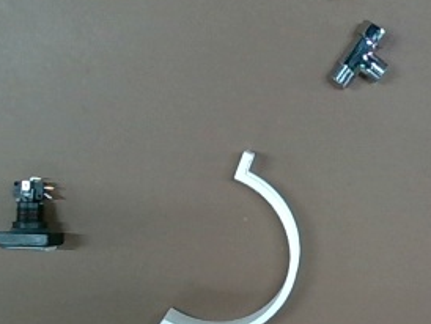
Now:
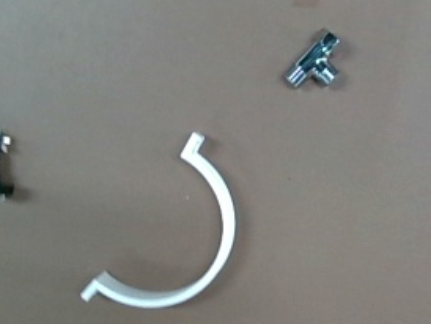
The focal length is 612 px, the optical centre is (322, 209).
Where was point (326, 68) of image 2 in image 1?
[374, 62]
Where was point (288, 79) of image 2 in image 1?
[335, 79]
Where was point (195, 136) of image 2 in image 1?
[246, 154]
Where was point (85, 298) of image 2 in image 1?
out of view
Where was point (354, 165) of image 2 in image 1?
[416, 160]
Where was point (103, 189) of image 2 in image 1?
[156, 223]
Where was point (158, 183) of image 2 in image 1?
[213, 208]
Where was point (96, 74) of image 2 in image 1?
[132, 105]
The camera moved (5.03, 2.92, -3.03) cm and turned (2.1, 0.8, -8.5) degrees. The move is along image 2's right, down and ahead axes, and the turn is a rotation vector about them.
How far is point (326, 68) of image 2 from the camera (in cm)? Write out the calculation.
Match in image 1: (374, 62)
Lens distortion: small
Without the rotation = (374, 62) rotated by (-2.1, -0.8, 8.5) degrees = (384, 94)
Disparity in x = 384 - 326 = 58 px
Pixels from centre = 384 - 322 = 62 px
Depth = (focal length · move right - pixels from centre · move ahead) / disparity = (612 · 5.03 - 62 · (-3.03)) / 58 = (3078.36 - (-187.86)) / 58 = 3266.22 / 58 = 56.3 cm
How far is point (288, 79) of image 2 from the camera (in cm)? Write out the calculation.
Match in image 1: (335, 79)
Lens distortion: small
Without the rotation = (335, 79) rotated by (-2.1, -0.8, 8.5) degrees = (344, 105)
Disparity in x = 344 - 288 = 56 px
Pixels from centre = 344 - 322 = 22 px
Depth = (focal length · move right - pixels from centre · move ahead) / disparity = (612 · 5.03 - 22 · (-3.03)) / 56 = (3078.36 - (-66.66)) / 56 = 3145.02 / 56 = 56.2 cm
